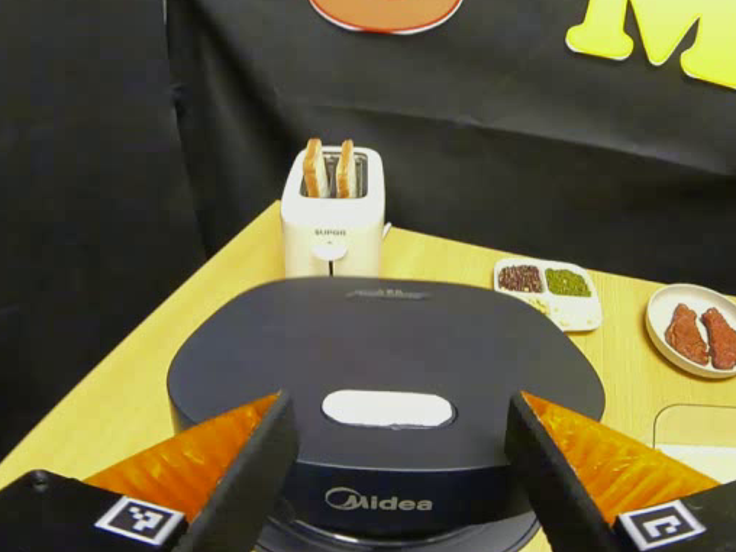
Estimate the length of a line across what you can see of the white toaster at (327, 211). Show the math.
Physical span: about 11.1 cm
Edge pixels: (281, 212), (384, 211)
Span in the image = sqrt((384 - 281)^2 + (212 - 211)^2) = 103 px
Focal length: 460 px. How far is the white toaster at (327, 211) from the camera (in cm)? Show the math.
Depth = focal length * physical span / span in the image = 460 * 11.1 / 103 = 49.6 cm
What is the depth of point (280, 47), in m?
0.715
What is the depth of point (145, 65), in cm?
69.7
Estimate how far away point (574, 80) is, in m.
0.670
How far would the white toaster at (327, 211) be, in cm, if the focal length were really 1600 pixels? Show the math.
Depth = focal length * physical span / span in the image = 1600 * 11.1 / 103 = 172.4 cm
